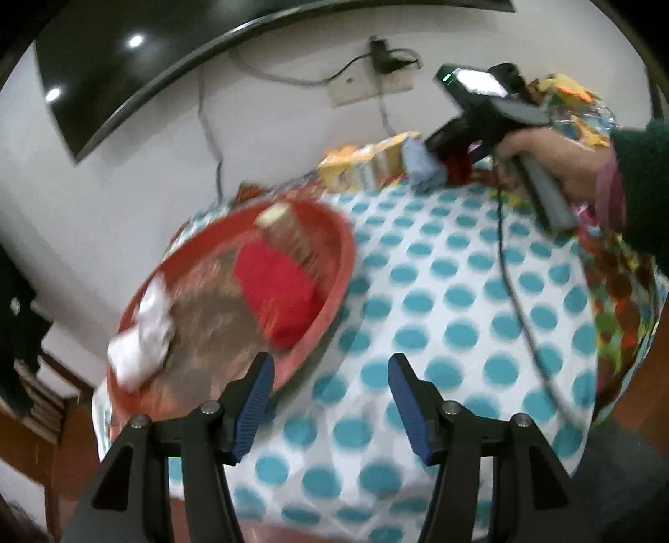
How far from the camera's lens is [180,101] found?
34.0cm

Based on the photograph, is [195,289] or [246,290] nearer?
[246,290]

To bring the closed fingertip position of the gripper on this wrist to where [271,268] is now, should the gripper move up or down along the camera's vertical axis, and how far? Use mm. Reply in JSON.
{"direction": "up", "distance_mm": 50}

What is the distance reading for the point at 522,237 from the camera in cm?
19.5

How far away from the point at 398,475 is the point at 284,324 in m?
0.13

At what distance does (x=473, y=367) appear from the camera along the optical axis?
0.14m

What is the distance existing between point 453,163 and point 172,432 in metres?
0.36

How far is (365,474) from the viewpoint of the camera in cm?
11.8

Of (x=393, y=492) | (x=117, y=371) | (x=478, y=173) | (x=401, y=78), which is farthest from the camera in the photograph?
(x=401, y=78)

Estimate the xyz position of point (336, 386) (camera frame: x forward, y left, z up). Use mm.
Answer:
(166, -4, -67)

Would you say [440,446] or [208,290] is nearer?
[440,446]

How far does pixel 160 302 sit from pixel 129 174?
1.316ft

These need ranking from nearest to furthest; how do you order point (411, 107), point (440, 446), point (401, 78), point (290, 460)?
point (440, 446) < point (290, 460) < point (401, 78) < point (411, 107)

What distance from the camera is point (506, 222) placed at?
21.6 cm

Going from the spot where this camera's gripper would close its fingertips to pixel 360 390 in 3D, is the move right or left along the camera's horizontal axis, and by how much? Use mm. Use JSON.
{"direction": "right", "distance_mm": 20}

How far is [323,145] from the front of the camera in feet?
1.52

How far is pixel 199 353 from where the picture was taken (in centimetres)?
23.0

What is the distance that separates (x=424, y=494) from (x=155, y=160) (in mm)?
655

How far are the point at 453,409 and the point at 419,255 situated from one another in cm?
17.4

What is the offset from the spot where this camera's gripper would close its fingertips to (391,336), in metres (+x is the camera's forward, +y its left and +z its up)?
(0.049, -0.045, 0.000)

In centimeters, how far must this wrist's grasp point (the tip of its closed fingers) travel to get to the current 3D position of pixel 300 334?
6.1

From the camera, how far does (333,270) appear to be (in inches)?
9.79

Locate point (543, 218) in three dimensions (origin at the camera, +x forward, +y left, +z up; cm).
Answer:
(17.0, -19.7, 6.4)

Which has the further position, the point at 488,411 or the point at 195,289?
the point at 195,289

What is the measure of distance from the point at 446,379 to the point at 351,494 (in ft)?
0.30

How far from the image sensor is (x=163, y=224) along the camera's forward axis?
51.3 centimetres

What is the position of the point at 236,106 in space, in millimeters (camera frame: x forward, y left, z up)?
(378, 180, 347)
